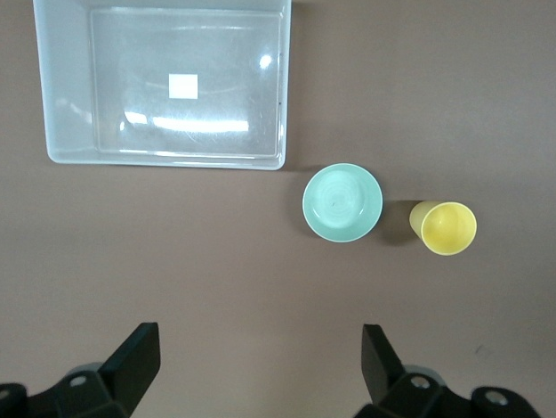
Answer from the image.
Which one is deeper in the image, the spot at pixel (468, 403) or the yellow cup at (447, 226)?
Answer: the yellow cup at (447, 226)
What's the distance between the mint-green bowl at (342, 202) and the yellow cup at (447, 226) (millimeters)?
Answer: 166 millimeters
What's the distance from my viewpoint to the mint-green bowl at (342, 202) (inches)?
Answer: 22.0 inches
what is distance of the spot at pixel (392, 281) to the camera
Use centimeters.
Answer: 58.1 centimeters
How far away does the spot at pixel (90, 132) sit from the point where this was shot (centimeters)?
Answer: 54.6 centimeters
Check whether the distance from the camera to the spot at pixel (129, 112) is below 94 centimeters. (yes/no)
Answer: yes
